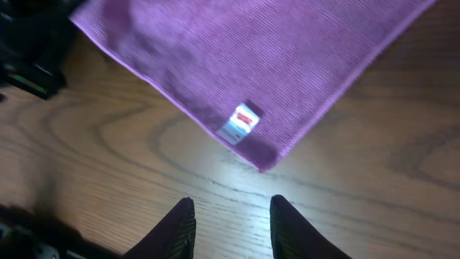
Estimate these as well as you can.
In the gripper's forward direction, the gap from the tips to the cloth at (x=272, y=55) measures 130 mm.
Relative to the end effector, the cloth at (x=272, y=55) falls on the right.
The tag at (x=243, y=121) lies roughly 122 mm from the fingertips.
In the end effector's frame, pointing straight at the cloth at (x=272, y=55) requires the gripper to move up.
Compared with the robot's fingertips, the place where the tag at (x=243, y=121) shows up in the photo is higher.
